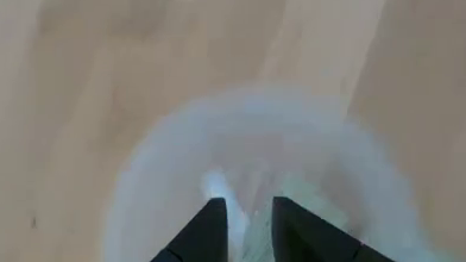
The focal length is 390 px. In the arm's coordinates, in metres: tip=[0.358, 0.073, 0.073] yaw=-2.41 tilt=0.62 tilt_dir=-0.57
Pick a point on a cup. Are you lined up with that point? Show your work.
Cup: pixel (171, 186)
Spot straight below the gripper: (262, 220)
Gap right in the image ≈ -0.047 m
Gap up in the image ≈ 0.018 m
Image right, in the arm's axes = (cos(yaw), sin(yaw)) = (cos(-2.41), sin(-2.41)) = (-0.744, -0.668)
Image up, in the arm's axes = (-sin(yaw), cos(yaw)) = (0.668, -0.744)
Move = gap right × image right + gap up × image up = -0.047 × (-0.744, -0.668) + 0.018 × (0.668, -0.744) = (0.047, 0.018) m
Goal = tip + move = (0.358, 0.073) + (0.047, 0.018) = (0.405, 0.091) m
Length of the move = √(0.047² + 0.018²) = 0.050 m
Lined up (within 0.02 m)? 0.050 ≥ 0.02, so no
